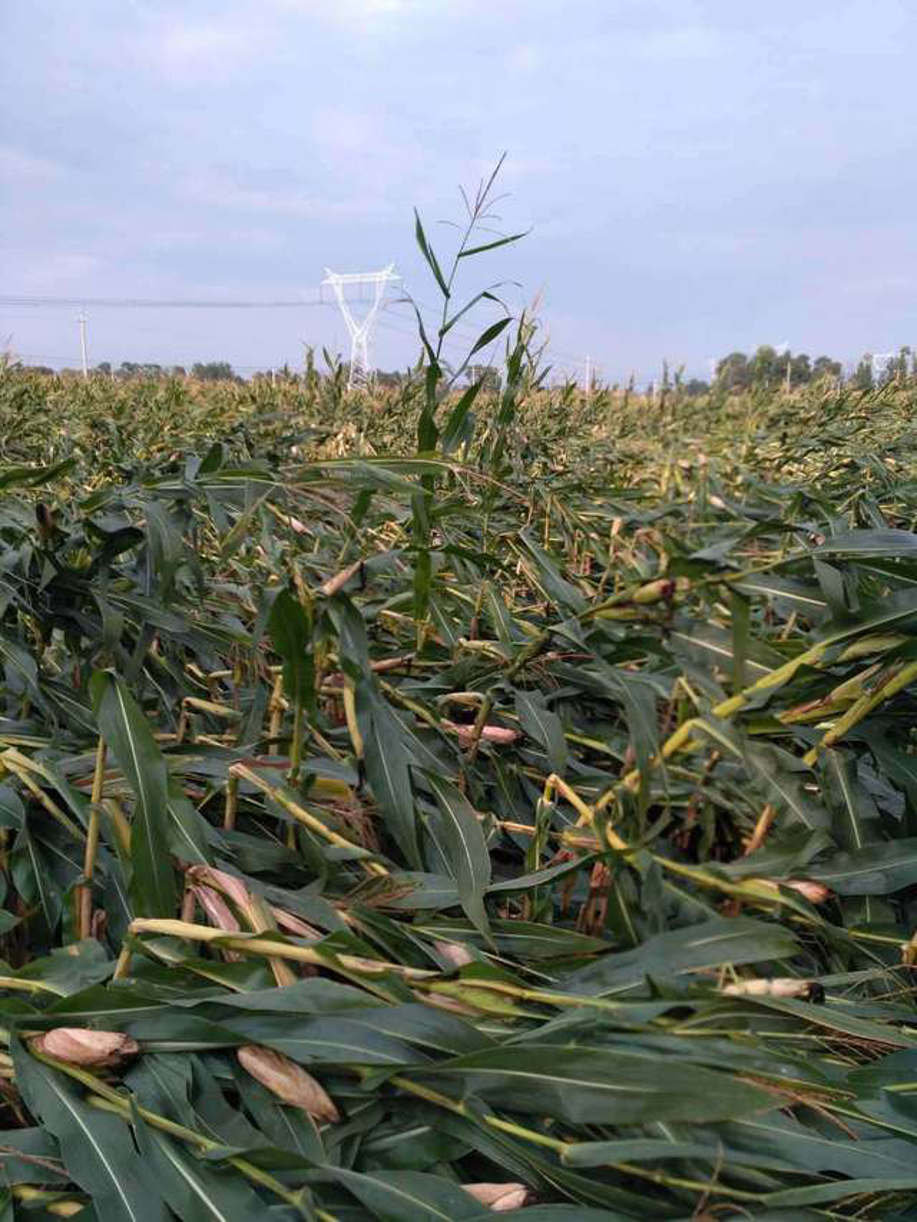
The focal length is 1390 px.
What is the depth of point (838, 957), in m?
3.141
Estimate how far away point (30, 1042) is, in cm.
262.8
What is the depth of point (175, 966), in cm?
273.7
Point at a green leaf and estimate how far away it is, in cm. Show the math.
Pixel: (602, 1085)
Opposite edges: (424, 1070), (777, 1102)
Size in pixels = √((777 - 424)² + (1102 - 1070)²) = 354 px
Actual size ≈ 60.0 cm
Depth = focal length × actual size / size in pixels = 1390 × 60.0 / 354 = 235.6 cm
